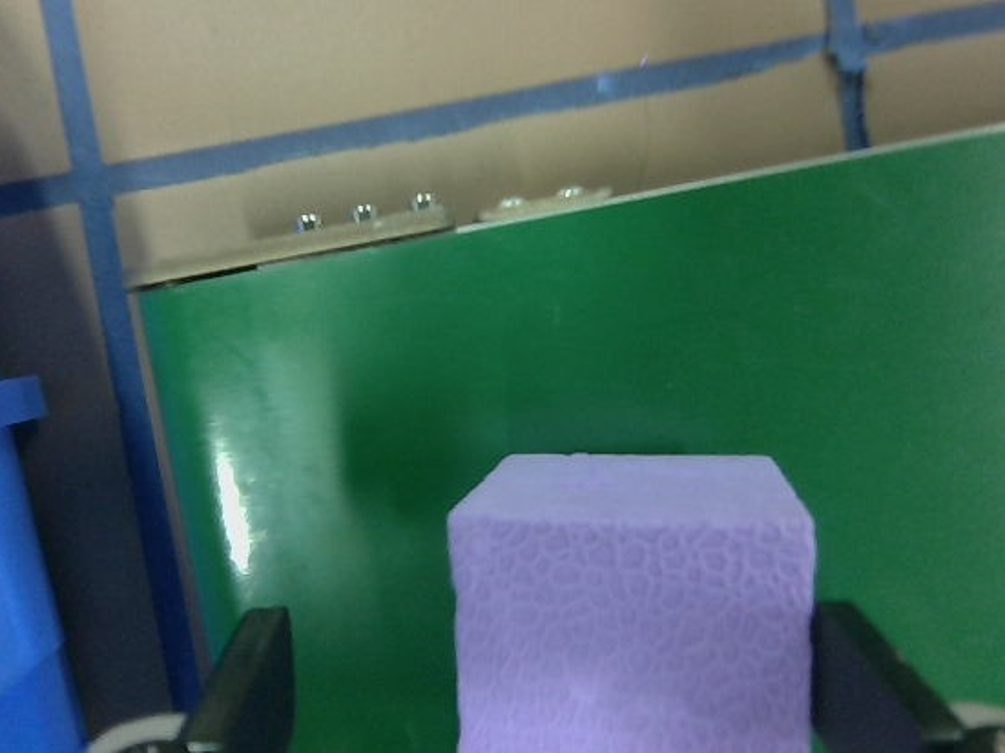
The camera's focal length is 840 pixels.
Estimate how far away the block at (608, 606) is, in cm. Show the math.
Real span ≈ 6.1 cm
Endpoints: (456, 606), (812, 606)
Apparent span = 812 - 456 = 356 px
Depth = focal length * real span / apparent span = 840 * 6.1 / 356 = 14.4 cm
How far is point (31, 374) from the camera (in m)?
0.269
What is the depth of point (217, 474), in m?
0.201
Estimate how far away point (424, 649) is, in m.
0.202
